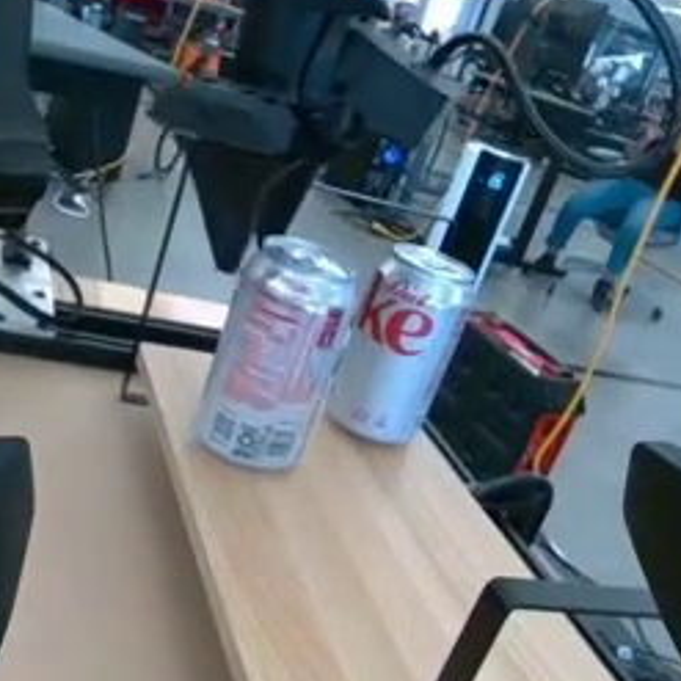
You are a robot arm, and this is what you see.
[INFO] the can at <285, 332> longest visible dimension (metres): 0.13
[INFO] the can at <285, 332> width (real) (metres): 0.06
